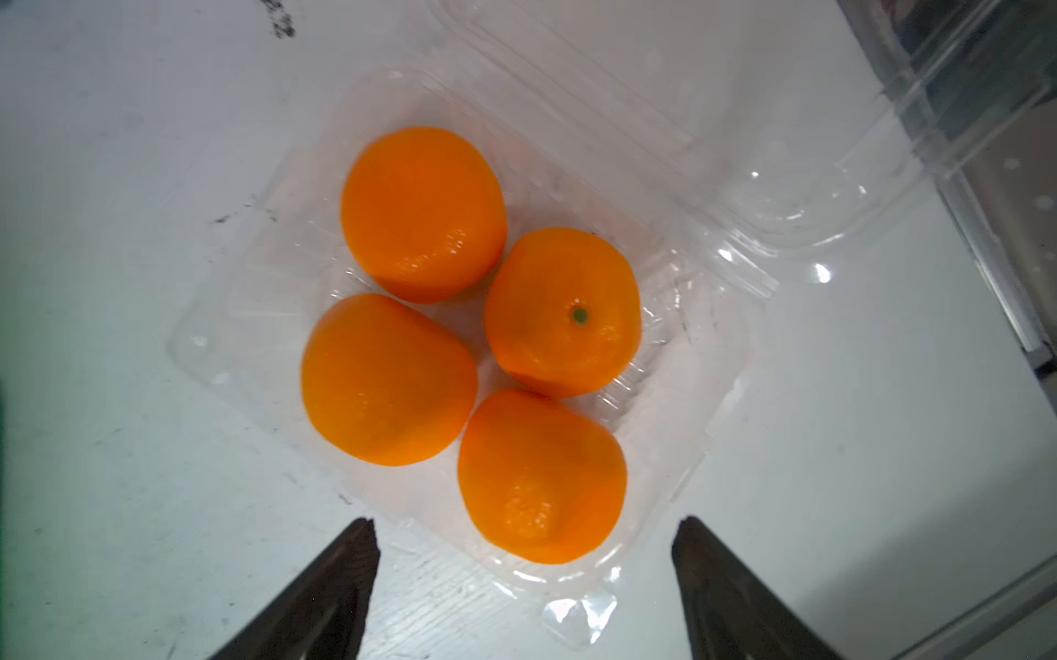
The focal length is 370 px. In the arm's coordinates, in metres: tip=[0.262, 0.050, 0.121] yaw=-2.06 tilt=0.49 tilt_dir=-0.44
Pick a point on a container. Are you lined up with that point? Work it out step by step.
Container: pixel (629, 81)
Going straight down, the gripper lands at: (530, 473)
Error right in the picture ≈ 0.054 m
Error up in the picture ≈ 0.186 m
Picture right, in the arm's axes = (cos(yaw), sin(yaw)) = (cos(-2.06), sin(-2.06)) = (-0.470, -0.883)
Picture up, in the arm's axes = (-sin(yaw), cos(yaw)) = (0.883, -0.470)
Move = error right · picture right + error up · picture up = 0.054 · (-0.470, -0.883) + 0.186 · (0.883, -0.470) = (0.139, -0.135) m
Target = tip + move = (0.262, 0.050) + (0.139, -0.135) = (0.401, -0.085) m
Length of the move = √(0.139² + (-0.135)²) = 0.194 m
Lined up (within 0.02 m)? 0.194 ≥ 0.02, so no
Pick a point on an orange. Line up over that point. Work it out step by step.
Orange: pixel (424, 212)
Going straight down, the gripper lands at: (530, 473)
Error right in the picture ≈ -0.045 m
Error up in the picture ≈ 0.096 m
Picture right, in the arm's axes = (cos(yaw), sin(yaw)) = (cos(-2.06), sin(-2.06)) = (-0.470, -0.883)
Picture up, in the arm's axes = (-sin(yaw), cos(yaw)) = (0.883, -0.470)
Move = error right · picture right + error up · picture up = -0.045 · (-0.470, -0.883) + 0.096 · (0.883, -0.470) = (0.106, -0.005) m
Target = tip + move = (0.262, 0.050) + (0.106, -0.005) = (0.368, 0.045) m
Length of the move = √(0.106² + (-0.005)²) = 0.106 m
Lined up already (within 0.02 m)? 0.106 ≥ 0.02, so no
